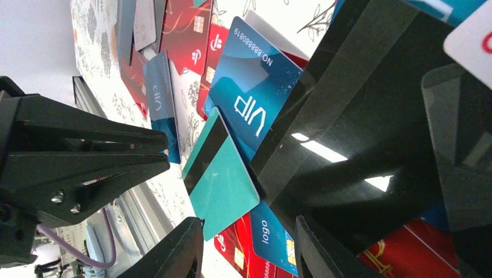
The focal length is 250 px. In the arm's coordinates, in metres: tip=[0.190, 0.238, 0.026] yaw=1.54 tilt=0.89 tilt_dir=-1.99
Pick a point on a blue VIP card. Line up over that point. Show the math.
Blue VIP card: pixel (257, 75)
Going straight down, the gripper lands at: (280, 217)
Error right in the image ≈ -0.012 m
Error up in the image ≈ 0.060 m
Image right, in the arm's axes = (cos(yaw), sin(yaw)) = (cos(1.54), sin(1.54)) = (0.031, 1.000)
Image up, in the arm's axes = (-sin(yaw), cos(yaw)) = (-1.000, 0.031)
Move = error right × image right + error up × image up = -0.012 × (0.031, 1.000) + 0.060 × (-1.000, 0.031) = (-0.060, -0.010) m
New position = tip + move = (0.190, 0.238) + (-0.060, -0.010) = (0.130, 0.228) m
Length of the move = √((-0.060)² + (-0.010)²) = 0.061 m
Already lined up (within 0.02 m)? 0.061 ≥ 0.02, so no
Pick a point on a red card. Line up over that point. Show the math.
Red card: pixel (187, 19)
Going straight down, the gripper lands at: (280, 217)
Error right in the image ≈ -0.079 m
Error up in the image ≈ 0.100 m
Image right, in the arm's axes = (cos(yaw), sin(yaw)) = (cos(1.54), sin(1.54)) = (0.031, 1.000)
Image up, in the arm's axes = (-sin(yaw), cos(yaw)) = (-1.000, 0.031)
Move = error right × image right + error up × image up = -0.079 × (0.031, 1.000) + 0.100 × (-1.000, 0.031) = (-0.102, -0.076) m
New position = tip + move = (0.190, 0.238) + (-0.102, -0.076) = (0.088, 0.162) m
Length of the move = √((-0.102)² + (-0.076)²) = 0.127 m
Already lined up (within 0.02 m)? 0.127 ≥ 0.02, so no
